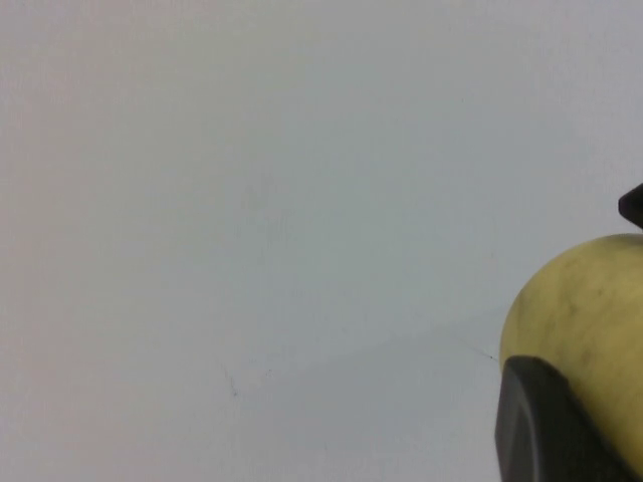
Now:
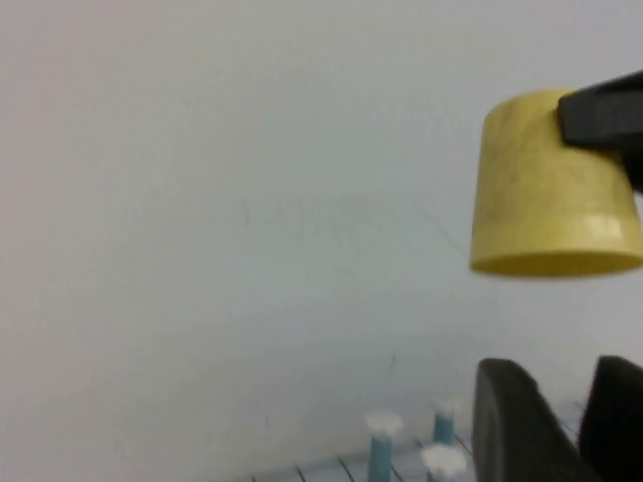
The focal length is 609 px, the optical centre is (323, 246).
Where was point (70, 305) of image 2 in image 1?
out of view
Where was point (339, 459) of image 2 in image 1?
out of view
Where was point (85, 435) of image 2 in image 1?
out of view
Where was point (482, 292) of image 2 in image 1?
hidden
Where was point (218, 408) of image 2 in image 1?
out of view
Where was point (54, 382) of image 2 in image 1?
out of view
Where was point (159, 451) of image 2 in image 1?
out of view
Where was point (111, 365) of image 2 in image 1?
out of view
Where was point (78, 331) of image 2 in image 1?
out of view
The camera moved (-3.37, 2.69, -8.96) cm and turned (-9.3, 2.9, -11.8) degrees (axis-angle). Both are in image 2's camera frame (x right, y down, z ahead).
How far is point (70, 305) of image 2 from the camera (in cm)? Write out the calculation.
Match in image 1: out of view, so can't triangulate
Depth by eye ≈ 52.8 cm
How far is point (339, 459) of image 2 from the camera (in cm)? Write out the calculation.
Match in image 1: out of view, so can't triangulate
Depth by eye ≈ 67.1 cm
